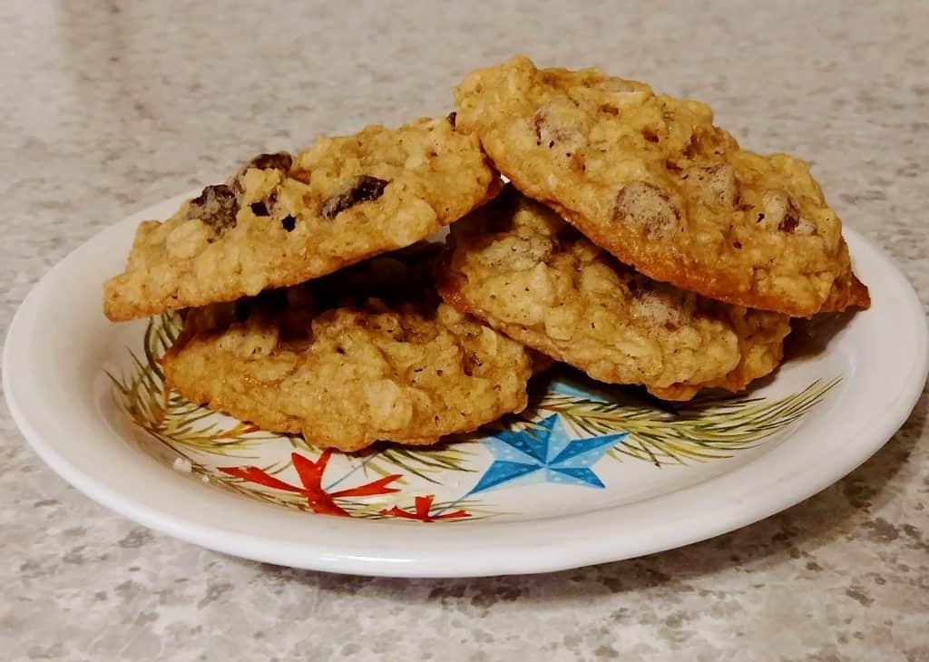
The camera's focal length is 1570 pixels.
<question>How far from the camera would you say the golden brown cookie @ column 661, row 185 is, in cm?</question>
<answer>26.0 centimeters</answer>
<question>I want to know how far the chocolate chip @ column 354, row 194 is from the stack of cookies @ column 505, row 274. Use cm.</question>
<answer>3.1 centimeters</answer>
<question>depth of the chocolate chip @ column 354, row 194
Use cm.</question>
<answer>26.6 centimeters</answer>
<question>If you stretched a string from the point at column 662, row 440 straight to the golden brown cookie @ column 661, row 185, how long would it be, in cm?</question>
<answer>5.0 centimeters</answer>
